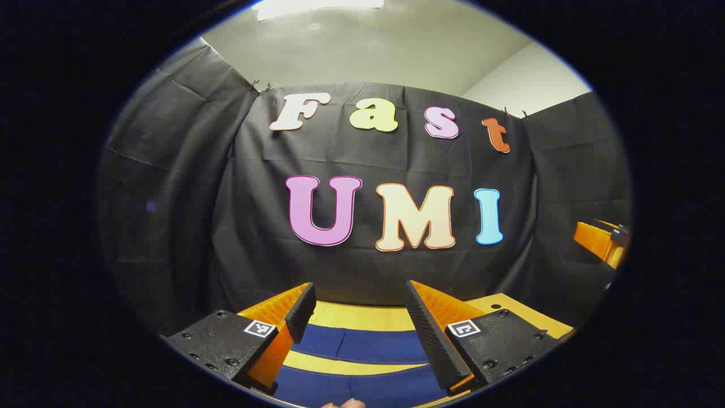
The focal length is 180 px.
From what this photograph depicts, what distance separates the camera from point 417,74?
1.262 m

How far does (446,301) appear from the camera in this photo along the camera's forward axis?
93 mm

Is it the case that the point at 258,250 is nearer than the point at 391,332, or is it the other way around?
the point at 391,332

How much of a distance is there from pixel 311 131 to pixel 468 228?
841 millimetres

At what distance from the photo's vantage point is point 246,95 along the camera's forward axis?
68.3 cm

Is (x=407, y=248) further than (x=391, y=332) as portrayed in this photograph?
Yes

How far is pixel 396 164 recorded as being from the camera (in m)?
0.721

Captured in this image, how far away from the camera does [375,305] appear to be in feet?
2.259

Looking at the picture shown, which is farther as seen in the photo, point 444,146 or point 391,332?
point 444,146

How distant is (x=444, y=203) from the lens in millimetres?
686

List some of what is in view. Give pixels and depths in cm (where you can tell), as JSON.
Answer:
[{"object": "black cloth wall", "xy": [170, 198]}, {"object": "bench", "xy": [362, 316], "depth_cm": 62.5}]

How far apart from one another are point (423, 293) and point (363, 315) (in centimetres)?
68.8

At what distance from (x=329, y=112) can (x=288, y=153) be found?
0.298 metres

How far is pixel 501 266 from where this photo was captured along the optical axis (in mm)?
673

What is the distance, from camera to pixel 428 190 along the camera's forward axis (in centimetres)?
70.1

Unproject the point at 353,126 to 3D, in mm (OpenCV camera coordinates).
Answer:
(-37, -411, 744)

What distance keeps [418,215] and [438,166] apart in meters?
0.262

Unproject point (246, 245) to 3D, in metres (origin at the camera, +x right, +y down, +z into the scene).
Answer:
(-0.533, 0.199, 0.696)
